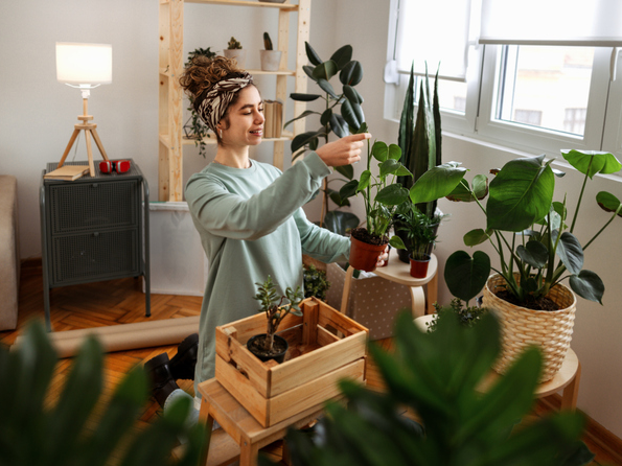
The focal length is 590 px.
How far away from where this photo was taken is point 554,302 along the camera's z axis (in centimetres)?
174

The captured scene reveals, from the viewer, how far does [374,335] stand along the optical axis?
2.86 meters

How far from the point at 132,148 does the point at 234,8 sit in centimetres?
112

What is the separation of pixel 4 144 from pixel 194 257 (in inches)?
52.6

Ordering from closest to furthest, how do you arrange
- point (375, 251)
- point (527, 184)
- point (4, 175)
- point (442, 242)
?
point (527, 184), point (375, 251), point (442, 242), point (4, 175)

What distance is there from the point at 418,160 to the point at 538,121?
0.58 meters

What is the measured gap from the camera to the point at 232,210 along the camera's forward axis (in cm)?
162

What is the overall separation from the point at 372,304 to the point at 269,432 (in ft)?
5.07

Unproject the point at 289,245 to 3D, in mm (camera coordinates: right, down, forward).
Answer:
(-71, 39, 1911)

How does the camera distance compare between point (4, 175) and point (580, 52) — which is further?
point (4, 175)

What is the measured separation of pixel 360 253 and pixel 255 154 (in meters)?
2.37

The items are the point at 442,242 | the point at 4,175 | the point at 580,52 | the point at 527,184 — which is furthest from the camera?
the point at 4,175

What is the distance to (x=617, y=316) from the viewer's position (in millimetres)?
2021

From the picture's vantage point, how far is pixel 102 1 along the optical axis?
355 centimetres

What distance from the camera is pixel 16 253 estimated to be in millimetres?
3257

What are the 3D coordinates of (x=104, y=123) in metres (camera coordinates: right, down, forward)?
(-1.30, -0.68, 3.72)

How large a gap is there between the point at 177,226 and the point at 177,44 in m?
1.03

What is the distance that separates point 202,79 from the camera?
191 centimetres

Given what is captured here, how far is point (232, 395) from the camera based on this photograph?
150 centimetres

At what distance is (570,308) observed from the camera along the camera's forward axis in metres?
1.58

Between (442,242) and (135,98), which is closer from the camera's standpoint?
(442,242)

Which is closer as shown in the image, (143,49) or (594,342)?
(594,342)

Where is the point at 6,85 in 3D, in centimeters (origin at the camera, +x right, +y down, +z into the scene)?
(-179, -87, 351)
